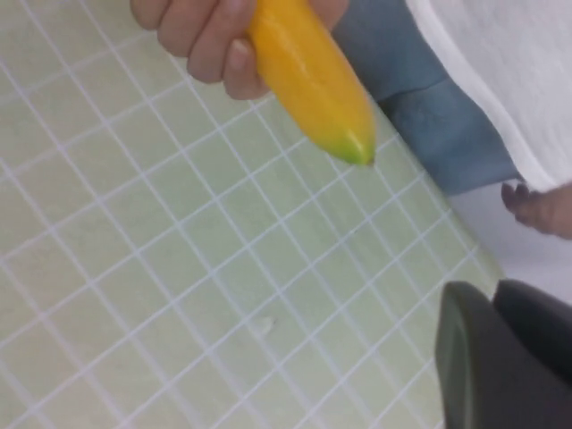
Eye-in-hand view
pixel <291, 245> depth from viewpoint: 18.8in
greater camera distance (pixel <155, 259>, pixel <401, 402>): pixel <401, 402>
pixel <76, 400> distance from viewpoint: 15.2in
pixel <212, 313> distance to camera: 17.2in
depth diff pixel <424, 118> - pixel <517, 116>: 3.5in
